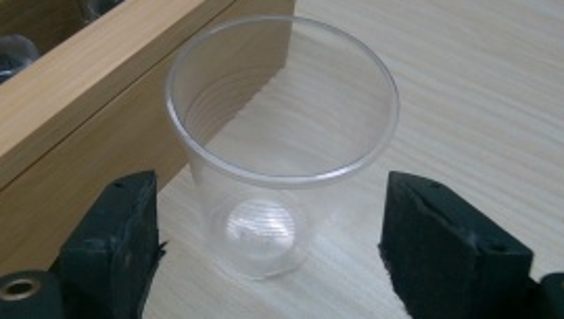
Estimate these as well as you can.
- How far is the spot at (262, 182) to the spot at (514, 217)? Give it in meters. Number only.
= 0.17
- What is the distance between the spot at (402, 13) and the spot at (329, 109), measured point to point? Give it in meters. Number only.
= 0.18
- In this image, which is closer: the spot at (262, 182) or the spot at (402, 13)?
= spot at (262, 182)
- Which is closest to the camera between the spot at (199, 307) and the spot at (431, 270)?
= spot at (431, 270)
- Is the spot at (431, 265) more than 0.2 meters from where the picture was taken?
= no
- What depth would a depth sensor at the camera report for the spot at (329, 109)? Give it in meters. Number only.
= 0.18
